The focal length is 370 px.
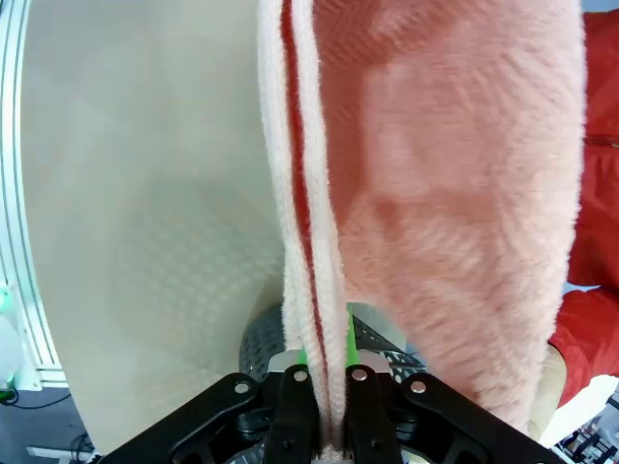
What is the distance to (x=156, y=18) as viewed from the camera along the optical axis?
39.8cm

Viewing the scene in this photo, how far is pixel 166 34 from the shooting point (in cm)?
40.8

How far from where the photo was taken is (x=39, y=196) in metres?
0.406

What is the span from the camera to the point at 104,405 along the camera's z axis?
0.503 metres

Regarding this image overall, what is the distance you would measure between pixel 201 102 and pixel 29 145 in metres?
0.251

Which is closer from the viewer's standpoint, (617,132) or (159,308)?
(617,132)

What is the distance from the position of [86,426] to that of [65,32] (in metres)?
0.630

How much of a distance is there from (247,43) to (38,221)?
378 mm

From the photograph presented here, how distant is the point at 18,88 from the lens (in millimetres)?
463

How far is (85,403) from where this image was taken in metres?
0.492

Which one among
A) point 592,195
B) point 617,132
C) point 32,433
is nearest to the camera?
point 617,132

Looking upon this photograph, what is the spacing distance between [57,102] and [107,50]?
95mm

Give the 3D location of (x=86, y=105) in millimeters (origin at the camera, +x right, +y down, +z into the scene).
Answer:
(-292, -167, 401)

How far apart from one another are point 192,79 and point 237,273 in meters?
0.275

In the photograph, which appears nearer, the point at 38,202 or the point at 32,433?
the point at 38,202

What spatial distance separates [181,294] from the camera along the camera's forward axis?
500mm

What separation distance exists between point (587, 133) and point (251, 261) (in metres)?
0.453

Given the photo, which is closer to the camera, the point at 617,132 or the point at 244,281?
the point at 617,132

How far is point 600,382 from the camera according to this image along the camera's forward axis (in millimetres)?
1027

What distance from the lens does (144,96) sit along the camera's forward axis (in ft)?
1.385

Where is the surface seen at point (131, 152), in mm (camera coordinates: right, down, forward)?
(-232, -104, 435)

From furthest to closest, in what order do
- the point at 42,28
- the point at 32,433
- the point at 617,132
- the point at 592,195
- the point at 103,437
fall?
the point at 32,433 > the point at 103,437 > the point at 42,28 > the point at 592,195 > the point at 617,132

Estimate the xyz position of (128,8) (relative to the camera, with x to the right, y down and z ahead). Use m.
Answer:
(-0.241, -0.297, 0.383)
